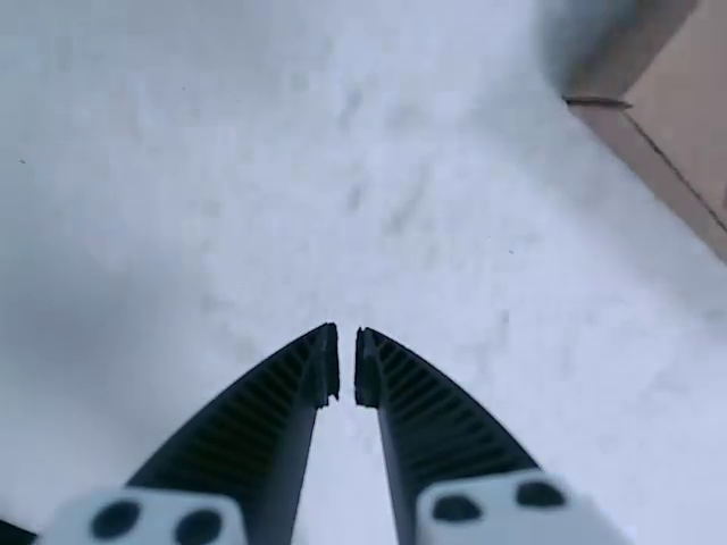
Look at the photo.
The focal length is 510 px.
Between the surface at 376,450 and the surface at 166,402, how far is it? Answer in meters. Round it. 0.10 m
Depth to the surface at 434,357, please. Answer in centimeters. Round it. 22 cm
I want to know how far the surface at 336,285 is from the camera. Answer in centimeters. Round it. 21 cm
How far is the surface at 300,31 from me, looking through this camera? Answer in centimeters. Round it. 19 cm
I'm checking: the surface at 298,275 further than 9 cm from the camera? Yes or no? yes
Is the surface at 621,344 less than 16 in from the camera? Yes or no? yes
